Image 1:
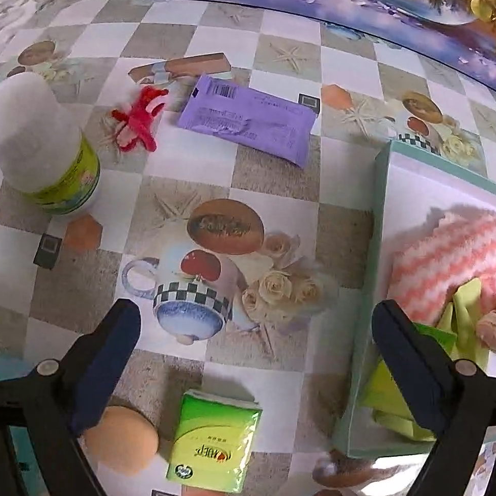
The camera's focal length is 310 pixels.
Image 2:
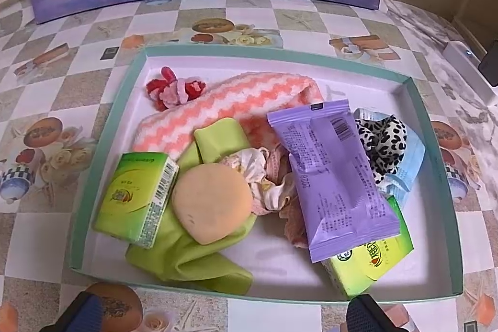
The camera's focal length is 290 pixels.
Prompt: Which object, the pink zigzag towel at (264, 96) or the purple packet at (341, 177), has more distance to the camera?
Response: the pink zigzag towel

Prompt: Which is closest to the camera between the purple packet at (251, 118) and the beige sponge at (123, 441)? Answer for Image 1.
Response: the beige sponge

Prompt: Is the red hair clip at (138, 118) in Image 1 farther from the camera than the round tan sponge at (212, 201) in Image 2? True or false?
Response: true

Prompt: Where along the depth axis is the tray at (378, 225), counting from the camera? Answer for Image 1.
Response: 205 millimetres

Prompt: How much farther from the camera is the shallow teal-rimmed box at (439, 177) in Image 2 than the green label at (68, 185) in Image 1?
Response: 42 millimetres

